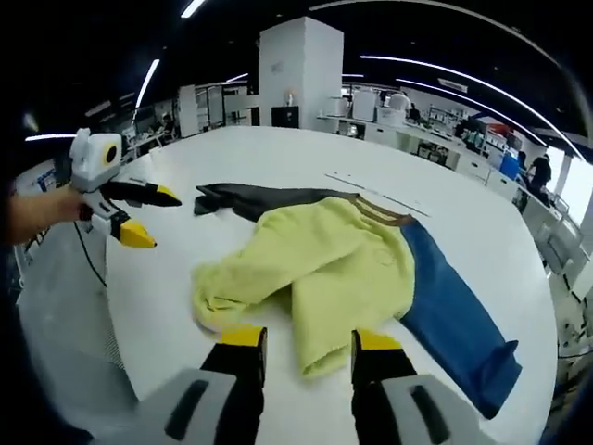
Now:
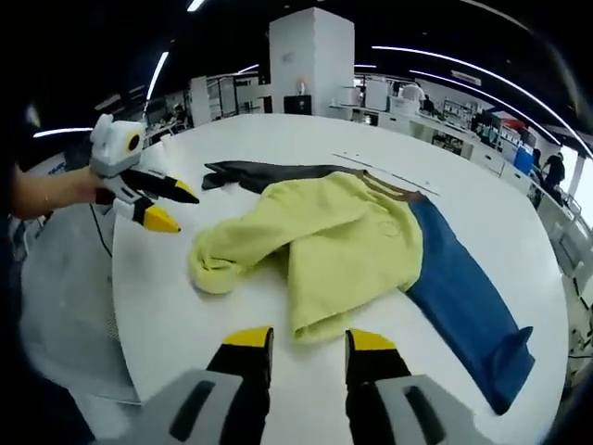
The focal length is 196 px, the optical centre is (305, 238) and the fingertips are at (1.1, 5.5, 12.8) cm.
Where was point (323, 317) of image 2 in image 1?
[327, 352]
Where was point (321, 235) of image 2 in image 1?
[321, 271]
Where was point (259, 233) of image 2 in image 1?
[262, 272]
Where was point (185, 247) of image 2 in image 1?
[185, 282]
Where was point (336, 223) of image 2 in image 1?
[335, 258]
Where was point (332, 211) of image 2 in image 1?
[330, 245]
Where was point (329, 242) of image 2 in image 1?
[329, 275]
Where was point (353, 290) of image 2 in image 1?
[352, 323]
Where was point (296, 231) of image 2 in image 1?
[298, 269]
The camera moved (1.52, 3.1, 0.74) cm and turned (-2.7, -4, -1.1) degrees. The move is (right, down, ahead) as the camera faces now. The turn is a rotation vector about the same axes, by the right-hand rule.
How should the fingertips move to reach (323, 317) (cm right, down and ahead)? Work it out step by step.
Same point in image 1: (327, 352)
Lens distortion: too large to triangulate
Depth by eye ≈ 14.8 cm
Right of the camera ≈ 1.4 cm
Down from the camera ≈ 6.3 cm
From the fingertips = (right, down, depth) − fingertips = (1.4, 6.3, 14.8) − (1.1, 5.5, 12.8) = (0.3, 0.8, 2.0) cm
Between the fingers? no
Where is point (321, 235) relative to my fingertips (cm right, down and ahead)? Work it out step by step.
Same point in image 1: (321, 271)
Lens distortion: small
Corrected for the turn = (321, 271) rotated by (2.7, 4, 1.1) degrees = (334, 262)
Shift in y = 262 − 235 = 27 px
Pixels from centre = 262 − 238 = 24 px
Depth = (focal length × move down − pixels from centre × move ahead) / shift = (196 × 3.1 − 24 × 0.74) / 27 = (607.6 − 17.76) / 27 = 589.84 / 27 = 21.8 cm
Right of the camera = (x − centre x) × depth / focal length = (321 − 305) × 21.8 / 196 = 1.8 cm
Down from the camera = (y − centre y) × depth / focal length = (235 − 238) × 21.8 / 196 = -0.3 cm
From the fingertips = (right, down, depth) − fingertips = (1.8, -0.3, 21.8) − (1.1, 5.5, 12.8) = (0.7, -5.8, 9.0) cm
Between the fingers? no
